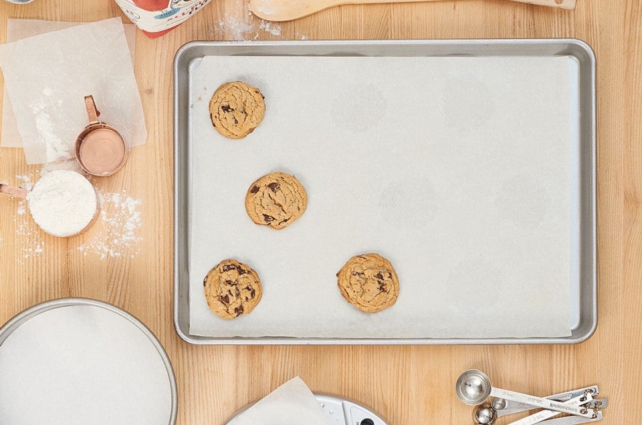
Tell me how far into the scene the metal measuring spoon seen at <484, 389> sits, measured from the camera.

83 centimeters

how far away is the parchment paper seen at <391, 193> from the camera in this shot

84 centimeters

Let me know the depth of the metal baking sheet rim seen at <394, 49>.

84 centimeters

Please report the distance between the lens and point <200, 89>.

84 centimeters

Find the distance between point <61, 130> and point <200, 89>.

16 centimeters

